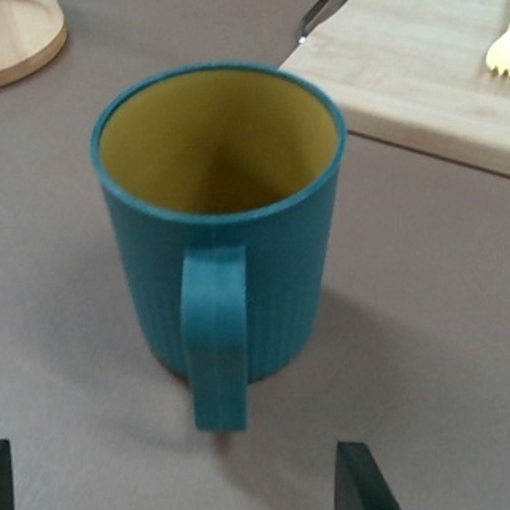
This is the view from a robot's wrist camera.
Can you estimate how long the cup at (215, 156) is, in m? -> Approx. 0.12 metres.
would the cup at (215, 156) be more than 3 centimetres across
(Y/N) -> Y.
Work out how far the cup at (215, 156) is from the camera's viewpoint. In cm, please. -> Approx. 25 centimetres.
